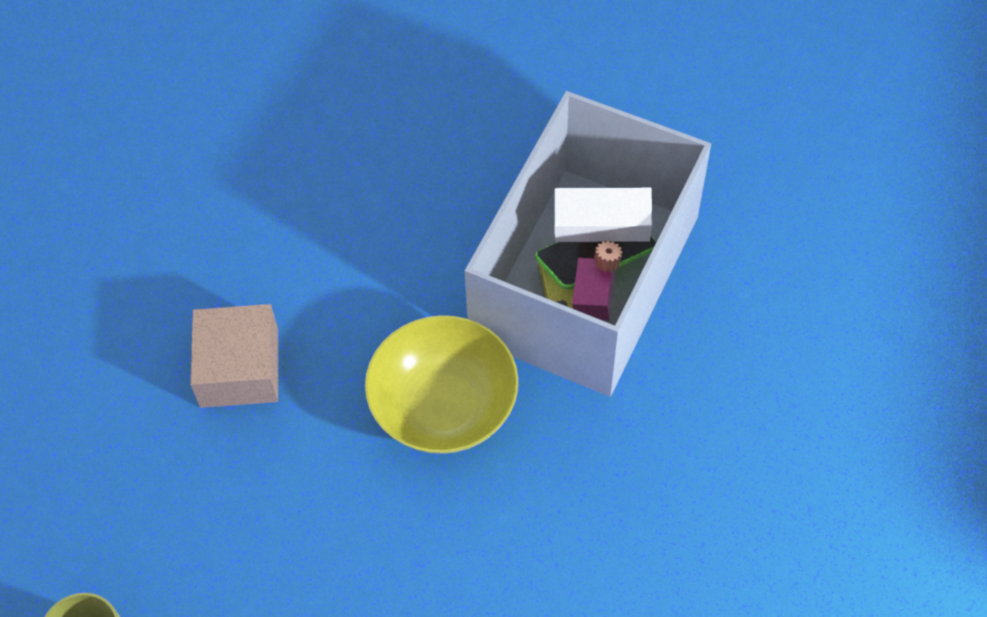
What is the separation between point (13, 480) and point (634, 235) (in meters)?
0.832

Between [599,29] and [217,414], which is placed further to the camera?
[599,29]

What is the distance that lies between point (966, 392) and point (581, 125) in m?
0.600

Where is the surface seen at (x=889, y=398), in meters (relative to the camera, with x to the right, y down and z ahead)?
(0.501, 0.114, 1.893)

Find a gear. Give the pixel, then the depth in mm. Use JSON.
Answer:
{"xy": [608, 257], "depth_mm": 1851}

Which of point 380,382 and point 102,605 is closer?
point 102,605

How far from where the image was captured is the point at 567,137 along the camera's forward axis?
2005 millimetres

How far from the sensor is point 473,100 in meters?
2.140

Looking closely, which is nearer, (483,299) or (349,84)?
(483,299)

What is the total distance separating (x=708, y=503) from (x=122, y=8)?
45.02 inches

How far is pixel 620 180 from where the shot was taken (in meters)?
2.033

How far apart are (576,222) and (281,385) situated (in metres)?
0.432

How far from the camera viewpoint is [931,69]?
7.071ft

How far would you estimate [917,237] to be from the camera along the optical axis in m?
2.013

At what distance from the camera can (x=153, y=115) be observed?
7.011 feet

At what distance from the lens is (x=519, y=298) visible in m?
1.795

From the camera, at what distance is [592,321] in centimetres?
176.1

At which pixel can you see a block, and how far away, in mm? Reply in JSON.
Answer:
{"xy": [593, 290], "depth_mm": 1861}

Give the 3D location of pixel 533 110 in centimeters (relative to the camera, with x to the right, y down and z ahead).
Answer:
(5.7, -28.2, 213.0)
